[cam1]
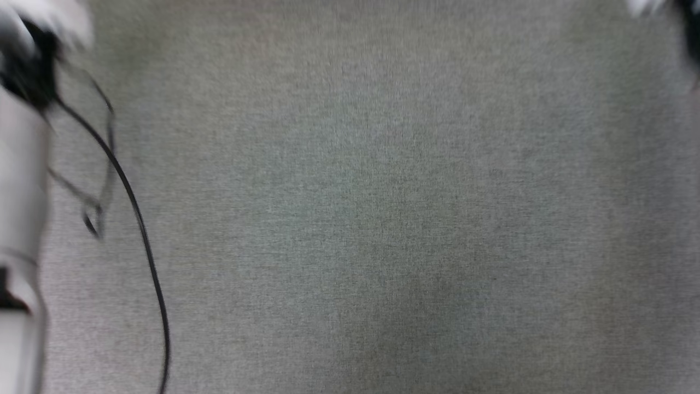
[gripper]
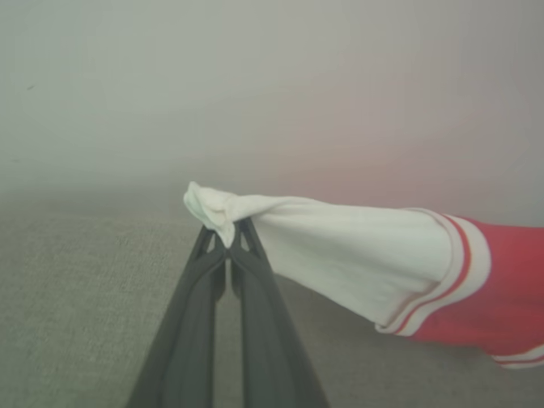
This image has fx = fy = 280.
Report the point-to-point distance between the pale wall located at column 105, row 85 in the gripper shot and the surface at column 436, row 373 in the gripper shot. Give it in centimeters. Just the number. 38.8
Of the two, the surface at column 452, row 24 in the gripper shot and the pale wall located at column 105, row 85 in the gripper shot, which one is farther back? pale wall located at column 105, row 85 in the gripper shot
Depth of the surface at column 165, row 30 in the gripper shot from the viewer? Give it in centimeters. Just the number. 24.6
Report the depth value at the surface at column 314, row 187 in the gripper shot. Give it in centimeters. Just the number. 37.2
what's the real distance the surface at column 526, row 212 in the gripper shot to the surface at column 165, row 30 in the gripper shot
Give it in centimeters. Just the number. 49.2
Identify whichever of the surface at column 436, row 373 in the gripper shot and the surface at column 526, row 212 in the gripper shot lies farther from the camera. surface at column 526, row 212 in the gripper shot
